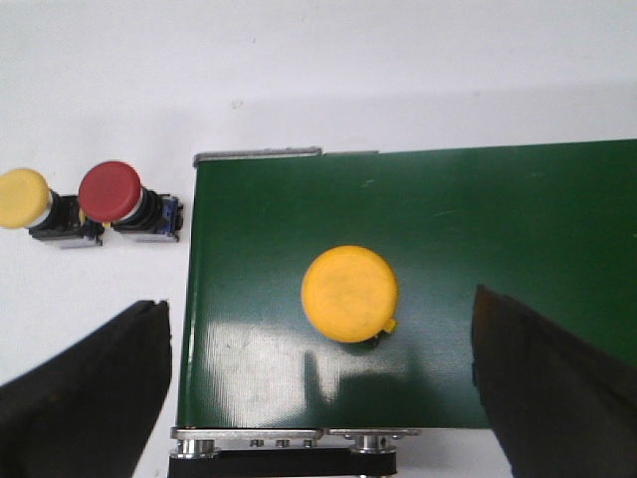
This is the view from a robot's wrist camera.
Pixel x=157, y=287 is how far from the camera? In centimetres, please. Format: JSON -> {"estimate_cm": 35.2}
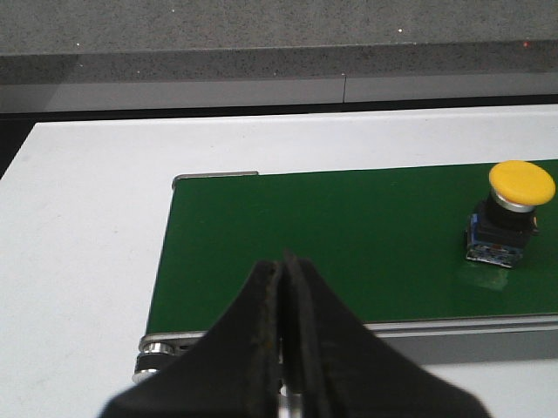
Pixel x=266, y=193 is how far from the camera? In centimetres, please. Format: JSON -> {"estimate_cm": 37.8}
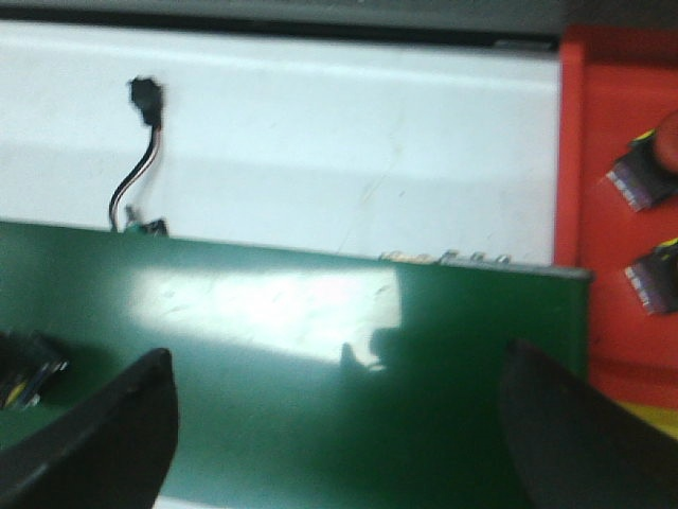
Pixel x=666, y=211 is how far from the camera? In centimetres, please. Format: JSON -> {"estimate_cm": 33.7}
